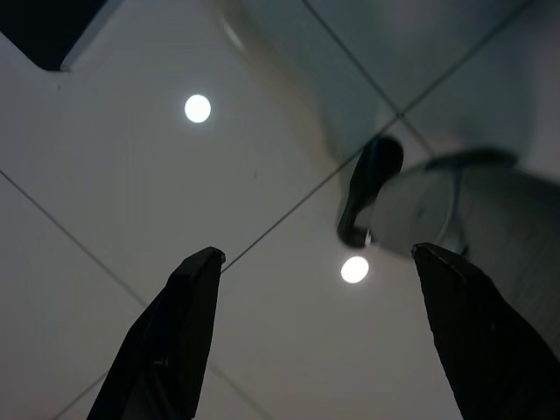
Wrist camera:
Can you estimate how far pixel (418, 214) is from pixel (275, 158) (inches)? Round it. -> ~14 inches.
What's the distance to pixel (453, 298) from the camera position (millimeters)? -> ~88 millimeters.
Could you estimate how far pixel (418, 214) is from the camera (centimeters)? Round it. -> ~25 centimeters.
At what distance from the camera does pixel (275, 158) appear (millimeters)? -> ~562 millimeters.
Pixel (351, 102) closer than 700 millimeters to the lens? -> Yes.
